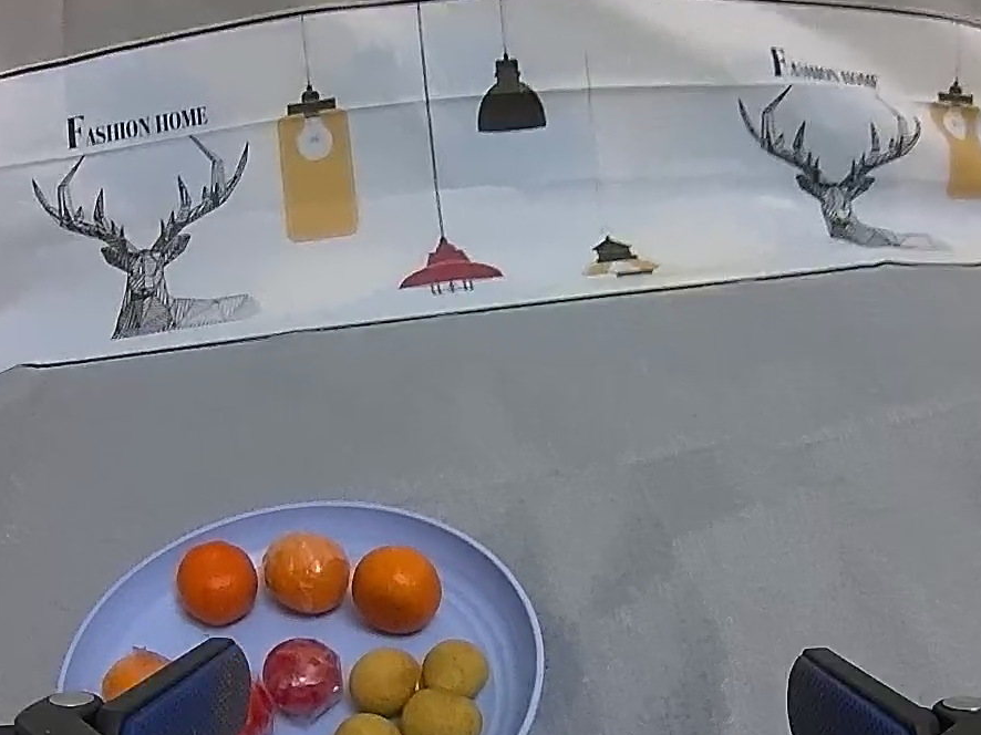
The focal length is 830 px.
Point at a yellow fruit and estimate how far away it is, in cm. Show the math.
Location: (383, 680)
Endpoints: (348, 673), (417, 688)
Span in the image = √((417 - 348)² + (688 - 673)²) = 71 px
Real span ≈ 2.7 cm
Distance from the camera = focal length · real span / span in the image = 830 · 2.7 / 71 = 31.6 cm
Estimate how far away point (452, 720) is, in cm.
28.6
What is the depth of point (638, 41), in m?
0.63
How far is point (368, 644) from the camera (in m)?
0.34
